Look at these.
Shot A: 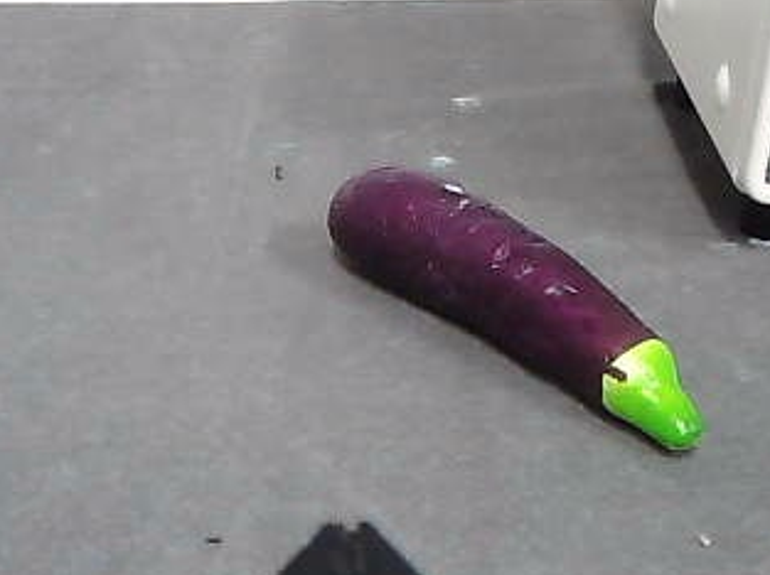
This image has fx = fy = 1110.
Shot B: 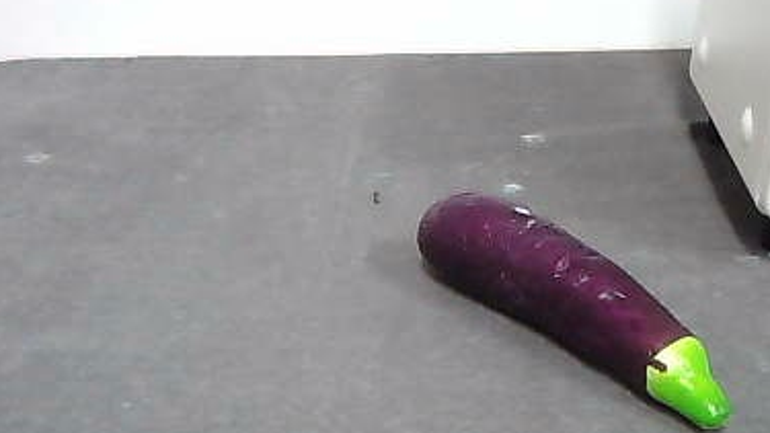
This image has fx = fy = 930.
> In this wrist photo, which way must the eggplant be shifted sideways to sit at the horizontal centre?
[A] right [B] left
B
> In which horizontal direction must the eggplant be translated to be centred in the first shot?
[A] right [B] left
B
